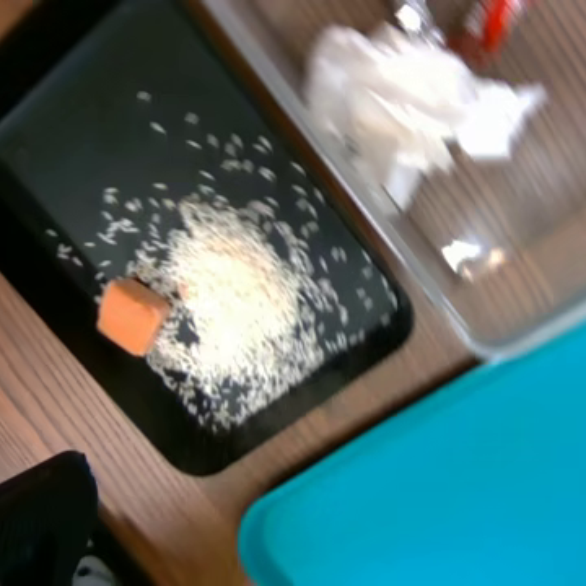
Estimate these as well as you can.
Quick one: lateral offset from the jaws to the orange cube at <134, 308>? Answer: 0.132 m to the left, roughly.
The gripper needs to line up with the black tray at <39, 137>; what side-to-side move does that take? Answer: 0.193 m to the left.
Looking down the gripper's axis, how far ahead of the tips is the orange cube at <134, 308>? Answer: That'd be 0.220 m.
How far should the fingers shift up or down, in the wrist frame, to be in line with the black tray at <39, 137>? Answer: The black tray at <39, 137> is 0.016 m up.
